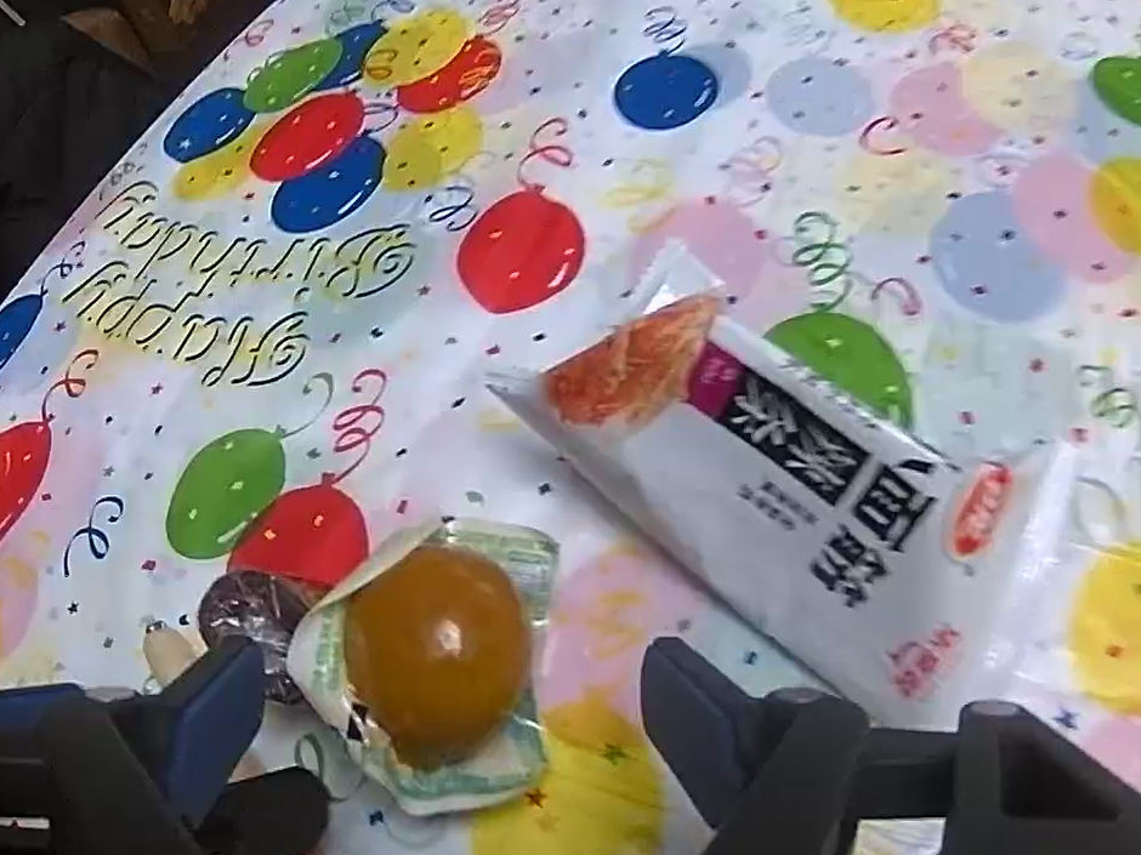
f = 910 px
Is it false or true that the white snack packet @ (887, 562) lies on the side of the packaged egg @ (415, 660) opposite the left?
True.
A list of the two items meant to run from right to left was accidentally written left to right. Which item heads that mistaken list, the white snack packet @ (887, 562) or the packaged egg @ (415, 660)?
The packaged egg.
